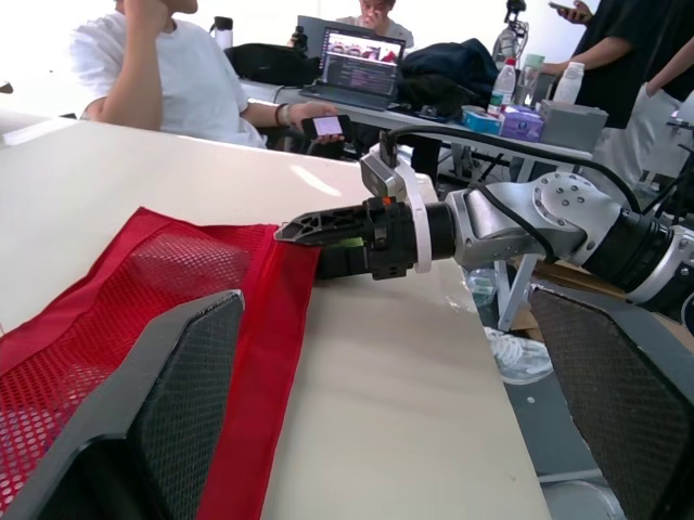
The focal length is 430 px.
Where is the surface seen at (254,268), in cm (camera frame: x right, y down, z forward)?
(-7.2, 0.6, 32.8)

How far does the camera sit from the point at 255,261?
0.338 metres

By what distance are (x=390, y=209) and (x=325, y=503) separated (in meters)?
0.190

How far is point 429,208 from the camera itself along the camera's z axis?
325 mm

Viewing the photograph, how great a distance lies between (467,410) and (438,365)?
40 mm

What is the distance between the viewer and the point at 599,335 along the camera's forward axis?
0.077m

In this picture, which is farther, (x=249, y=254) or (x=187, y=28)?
(x=187, y=28)

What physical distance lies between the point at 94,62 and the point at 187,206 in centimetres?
59.5

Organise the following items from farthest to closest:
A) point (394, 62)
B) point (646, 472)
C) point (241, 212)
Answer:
point (394, 62)
point (241, 212)
point (646, 472)

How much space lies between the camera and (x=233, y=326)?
0.098 m

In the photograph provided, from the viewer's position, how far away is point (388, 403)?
27.2 cm

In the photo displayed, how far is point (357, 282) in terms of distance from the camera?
1.255 feet

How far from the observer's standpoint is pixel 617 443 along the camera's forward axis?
7.1 centimetres

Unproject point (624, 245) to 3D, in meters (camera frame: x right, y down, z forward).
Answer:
(0.198, -0.011, 0.302)

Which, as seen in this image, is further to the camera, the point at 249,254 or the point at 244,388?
the point at 249,254

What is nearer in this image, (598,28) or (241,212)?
(241,212)

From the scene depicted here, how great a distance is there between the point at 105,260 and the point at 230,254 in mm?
96

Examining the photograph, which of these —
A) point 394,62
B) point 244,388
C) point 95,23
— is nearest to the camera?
point 244,388

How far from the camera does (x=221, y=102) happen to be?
3.564ft

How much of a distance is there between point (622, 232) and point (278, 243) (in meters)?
0.253

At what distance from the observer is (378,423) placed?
0.259 m

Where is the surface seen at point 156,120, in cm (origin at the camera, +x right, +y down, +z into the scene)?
(-39.2, -28.7, 86.5)

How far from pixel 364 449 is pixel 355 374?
0.186 ft
